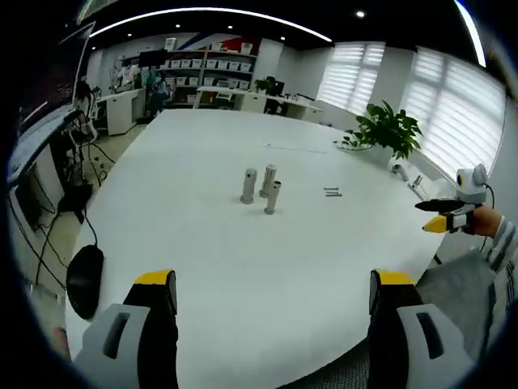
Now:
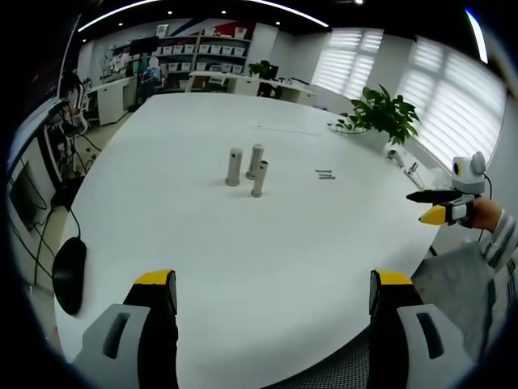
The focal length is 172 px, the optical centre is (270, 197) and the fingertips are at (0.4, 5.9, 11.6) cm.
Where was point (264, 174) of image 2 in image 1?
[277, 193]
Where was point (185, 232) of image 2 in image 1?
[198, 245]
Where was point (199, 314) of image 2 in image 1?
[205, 322]
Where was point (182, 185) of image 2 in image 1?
[196, 202]
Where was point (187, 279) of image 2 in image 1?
[196, 289]
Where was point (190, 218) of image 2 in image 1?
[204, 233]
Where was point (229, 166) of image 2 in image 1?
[244, 185]
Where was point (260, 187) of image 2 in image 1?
[273, 205]
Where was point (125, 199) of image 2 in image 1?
[136, 213]
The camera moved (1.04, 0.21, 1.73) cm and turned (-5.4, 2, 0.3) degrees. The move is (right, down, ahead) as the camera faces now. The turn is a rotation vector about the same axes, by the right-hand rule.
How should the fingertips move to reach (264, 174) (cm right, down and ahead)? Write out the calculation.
Same point in image 1: (277, 193)
Lens distortion: small
Corrected for the turn = (277, 193) rotated by (5.4, -2, -0.3) degrees = (271, 177)
Parallax in x = 271 - 264 = 7 px, too small to triangulate
Depth ≈ 26.4 cm
Right of the camera = (x - centre x) * depth / focal length = (264 - 270) * 26.4 / 172 = -0.9 cm
Down from the camera = (y - centre y) * depth / focal length = (174 - 197) * 26.4 / 172 = -3.5 cm
Offset = (right, down, depth) - fingertips = (-0.9, -3.5, 26.4) - (0.4, 5.9, 11.6) = (-1.3, -9.4, 14.8) cm
Would the fingertips close on that exact spot? no
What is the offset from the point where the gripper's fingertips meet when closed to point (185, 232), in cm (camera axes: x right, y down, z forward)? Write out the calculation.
Same point in image 1: (198, 245)
Lens distortion: too large to triangulate
Depth ≈ 20.3 cm
Right of the camera ≈ -11.1 cm
Down from the camera ≈ 4.5 cm
Offset = (right, down, depth) - fingertips = (-11.1, 4.5, 20.3) - (0.4, 5.9, 11.6) = (-11.5, -1.4, 8.7) cm
Would the fingertips close on that exact spot? no
